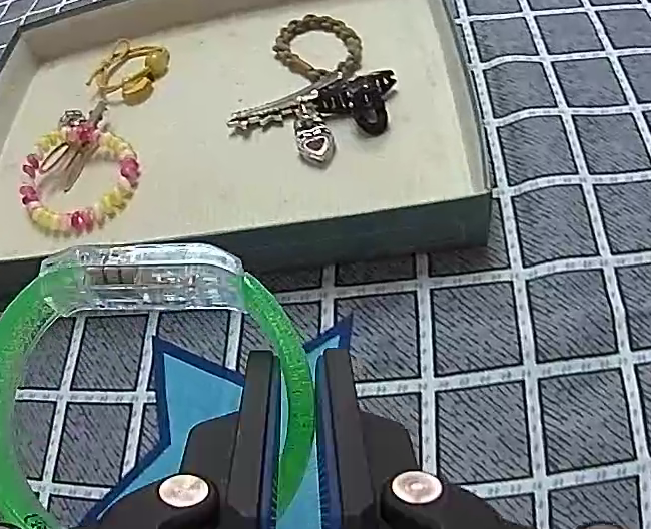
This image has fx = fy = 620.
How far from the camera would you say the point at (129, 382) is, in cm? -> The point at (129, 382) lies at roughly 25.4 cm from the camera.
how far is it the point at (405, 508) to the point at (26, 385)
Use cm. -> Taking depth into account, the point at (405, 508) and the point at (26, 385) are 24.2 cm apart.
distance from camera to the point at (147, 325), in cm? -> Measured from the camera, the point at (147, 325) is 26.8 cm away.
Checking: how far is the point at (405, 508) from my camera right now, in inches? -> The depth of the point at (405, 508) is 2.9 in.
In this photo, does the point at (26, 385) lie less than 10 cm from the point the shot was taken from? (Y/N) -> N
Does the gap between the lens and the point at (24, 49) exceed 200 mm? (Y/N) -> Y
